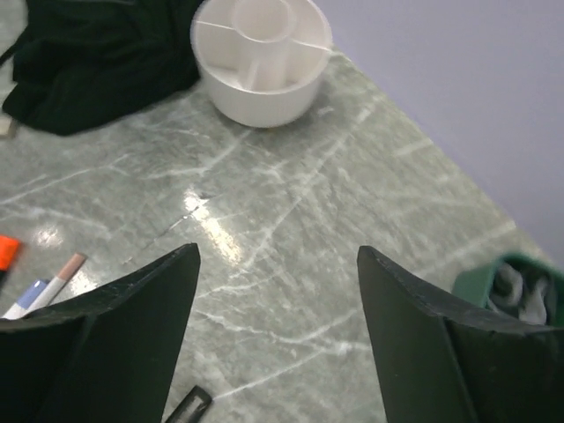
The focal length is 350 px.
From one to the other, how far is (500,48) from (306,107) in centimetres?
20.5

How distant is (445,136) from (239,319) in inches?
13.54

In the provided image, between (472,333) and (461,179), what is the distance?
446 millimetres

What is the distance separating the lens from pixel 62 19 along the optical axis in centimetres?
42.6

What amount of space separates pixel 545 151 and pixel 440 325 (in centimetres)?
37.9

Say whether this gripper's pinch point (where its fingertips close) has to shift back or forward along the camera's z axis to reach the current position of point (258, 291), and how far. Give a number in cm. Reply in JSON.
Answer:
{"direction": "forward", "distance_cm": 24.4}

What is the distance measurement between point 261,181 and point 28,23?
0.353 metres

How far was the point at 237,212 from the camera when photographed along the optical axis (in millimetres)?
416

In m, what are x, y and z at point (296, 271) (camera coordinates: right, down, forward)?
(0.009, 0.072, 0.403)

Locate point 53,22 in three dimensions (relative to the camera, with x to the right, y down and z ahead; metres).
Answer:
(-0.292, -0.232, 0.426)

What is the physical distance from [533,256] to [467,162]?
143mm

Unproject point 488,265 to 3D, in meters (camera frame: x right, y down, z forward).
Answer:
(0.201, 0.056, 0.345)

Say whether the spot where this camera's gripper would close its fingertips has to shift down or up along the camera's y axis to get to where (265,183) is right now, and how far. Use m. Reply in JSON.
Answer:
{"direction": "up", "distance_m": 0.050}

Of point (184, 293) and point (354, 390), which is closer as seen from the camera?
point (184, 293)

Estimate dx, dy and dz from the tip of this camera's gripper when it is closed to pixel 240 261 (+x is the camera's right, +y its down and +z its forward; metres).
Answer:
(-0.051, 0.041, 0.251)

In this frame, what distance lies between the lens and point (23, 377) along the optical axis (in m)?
0.056

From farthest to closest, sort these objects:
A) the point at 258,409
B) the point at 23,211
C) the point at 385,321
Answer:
the point at 23,211
the point at 258,409
the point at 385,321

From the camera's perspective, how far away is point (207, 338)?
37.5 cm

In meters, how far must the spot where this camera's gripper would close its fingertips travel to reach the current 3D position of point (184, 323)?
0.046

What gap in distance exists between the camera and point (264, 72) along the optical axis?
38.6 cm

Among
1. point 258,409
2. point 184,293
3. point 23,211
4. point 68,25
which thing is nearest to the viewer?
point 184,293

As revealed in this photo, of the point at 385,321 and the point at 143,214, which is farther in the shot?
the point at 143,214

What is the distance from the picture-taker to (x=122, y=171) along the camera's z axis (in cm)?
41.8

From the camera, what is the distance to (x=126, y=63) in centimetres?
43.8

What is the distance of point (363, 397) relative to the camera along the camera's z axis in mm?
372

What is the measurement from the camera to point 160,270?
10.9cm

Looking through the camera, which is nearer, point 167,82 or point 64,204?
point 64,204
